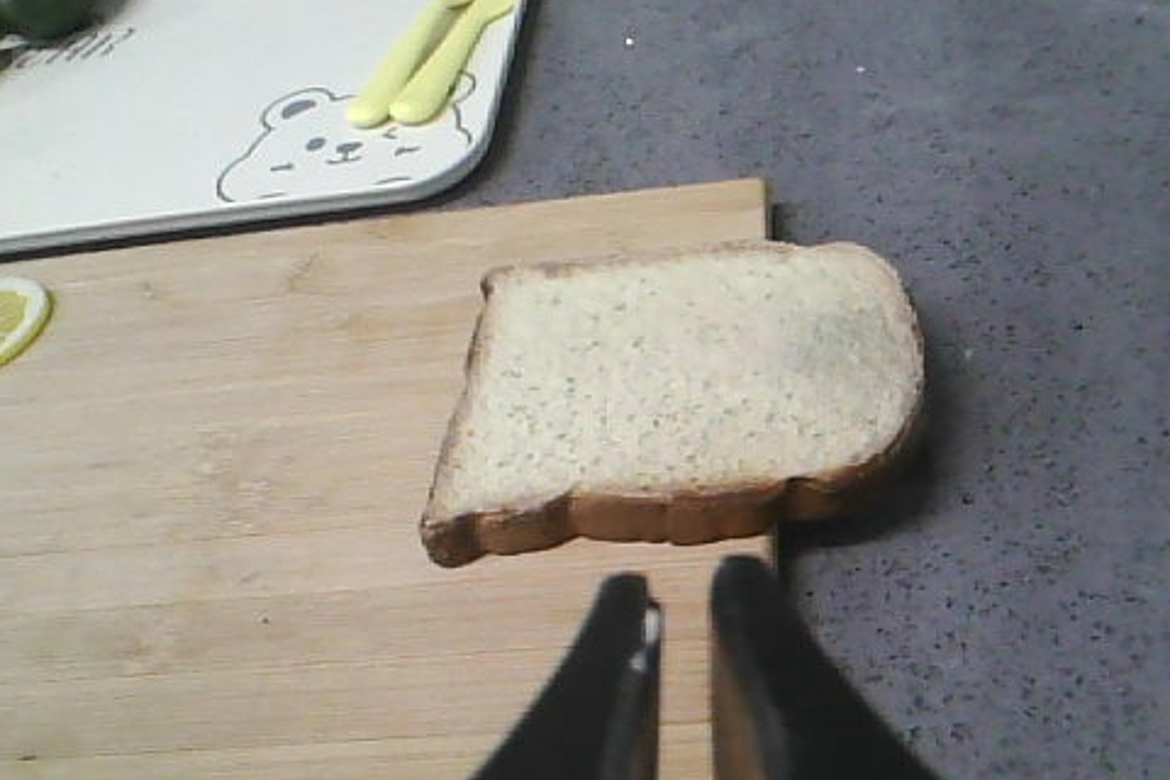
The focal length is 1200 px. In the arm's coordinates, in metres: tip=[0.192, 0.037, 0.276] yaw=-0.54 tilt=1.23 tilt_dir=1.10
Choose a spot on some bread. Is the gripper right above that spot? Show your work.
Bread: pixel (705, 393)
Going straight down, the gripper lands: below the picture
Offset right in the picture ≈ -0.022 m
Offset up in the picture ≈ 0.178 m
Picture right, in the arm's axes = (cos(yaw), sin(yaw)) = (cos(-0.54), sin(-0.54)) = (0.858, -0.514)
Picture up, in the arm's axes = (-sin(yaw), cos(yaw)) = (0.514, 0.858)
Move = offset right * picture right + offset up * picture up = -0.022 * (0.858, -0.514) + 0.178 * (0.514, 0.858) = (0.073, 0.164) m
Target = tip + move = (0.192, 0.037) + (0.073, 0.164) = (0.265, 0.201) m
Length of the move = sqrt(0.073^2 + 0.164^2) = 0.180 m
Lined up (within 0.02 m)? 0.180 >= 0.02, so no
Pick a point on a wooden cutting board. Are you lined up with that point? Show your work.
Wooden cutting board: pixel (184, 634)
Going straight down, the gripper lands: below the picture
Offset right in the picture ≈ -0.170 m
Offset up in the picture ≈ 0.129 m
Picture right, in the arm's axes = (cos(yaw), sin(yaw)) = (cos(-0.54), sin(-0.54)) = (0.858, -0.514)
Picture up, in the arm's axes = (-sin(yaw), cos(yaw)) = (0.514, 0.858)
Move = offset right * picture right + offset up * picture up = -0.170 * (0.858, -0.514) + 0.129 * (0.514, 0.858) = (-0.080, 0.198) m
Target = tip + move = (0.192, 0.037) + (-0.080, 0.198) = (0.112, 0.235) m
Length of the move = sqrt((-0.080)^2 + 0.198^2) = 0.214 m
Lined up (within 0.02 m)? 0.214 >= 0.02, so no
